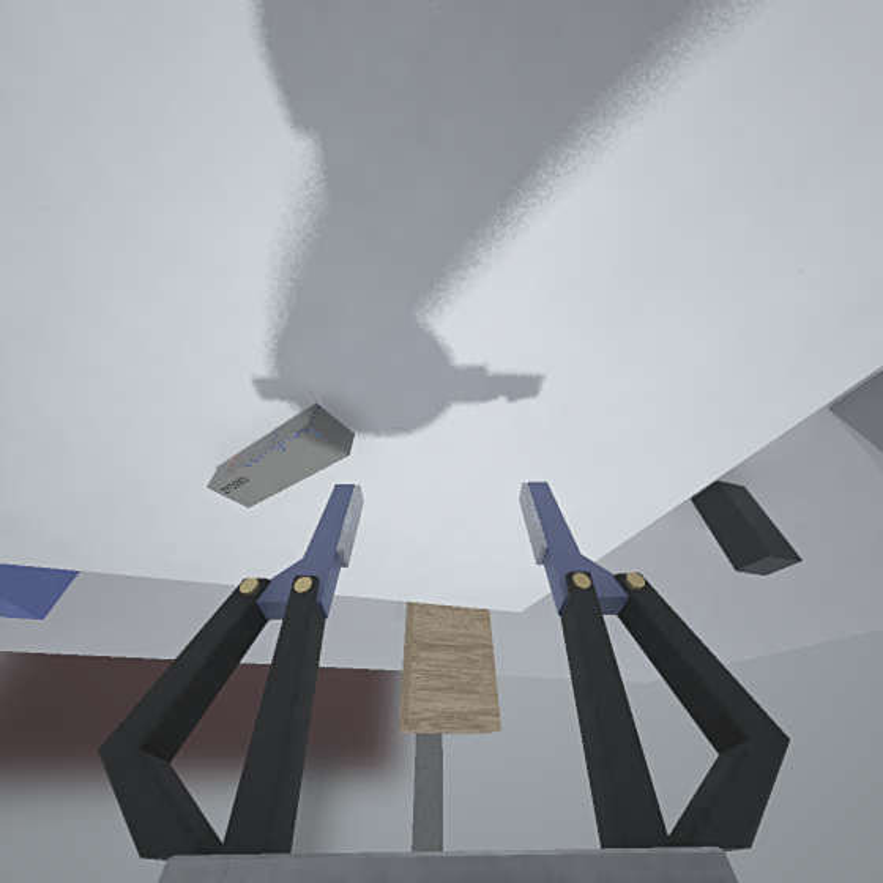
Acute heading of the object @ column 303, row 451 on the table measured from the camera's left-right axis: 34 degrees
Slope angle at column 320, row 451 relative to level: 0 degrees
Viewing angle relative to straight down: 46 degrees
